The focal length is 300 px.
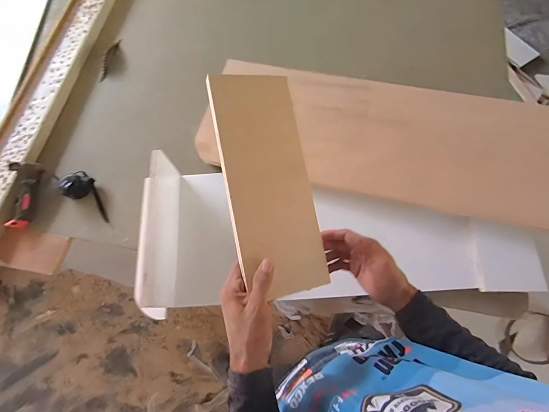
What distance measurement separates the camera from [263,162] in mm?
429

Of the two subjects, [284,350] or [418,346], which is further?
[284,350]

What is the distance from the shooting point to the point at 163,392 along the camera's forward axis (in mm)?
1272

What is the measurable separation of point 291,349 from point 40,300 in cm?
117.0

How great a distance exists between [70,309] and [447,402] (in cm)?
155.2

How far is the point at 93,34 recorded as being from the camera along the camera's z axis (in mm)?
860

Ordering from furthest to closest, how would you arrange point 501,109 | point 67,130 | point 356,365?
point 67,130, point 501,109, point 356,365

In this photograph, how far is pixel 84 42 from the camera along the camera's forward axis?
858 mm

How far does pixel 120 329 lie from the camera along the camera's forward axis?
4.468 ft

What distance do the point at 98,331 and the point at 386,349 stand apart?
53.96 inches

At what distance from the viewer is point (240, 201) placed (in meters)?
0.42

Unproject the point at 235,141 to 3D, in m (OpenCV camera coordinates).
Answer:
(-0.053, -0.088, 0.413)

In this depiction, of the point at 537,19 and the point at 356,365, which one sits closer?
the point at 356,365

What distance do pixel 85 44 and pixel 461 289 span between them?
3.766 feet

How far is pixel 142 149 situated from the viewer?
81.5cm

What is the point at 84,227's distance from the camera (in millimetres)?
712

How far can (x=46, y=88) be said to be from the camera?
815mm

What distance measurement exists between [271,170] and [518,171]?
70.5 cm

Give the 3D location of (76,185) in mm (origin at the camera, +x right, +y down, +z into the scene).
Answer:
(-468, -48, 717)

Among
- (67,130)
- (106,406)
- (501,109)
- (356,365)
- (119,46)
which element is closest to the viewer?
(356,365)

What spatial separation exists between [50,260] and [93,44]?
1.966ft

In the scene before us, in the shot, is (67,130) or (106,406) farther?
(106,406)

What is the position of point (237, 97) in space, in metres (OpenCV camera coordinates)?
(-0.050, -0.148, 0.410)
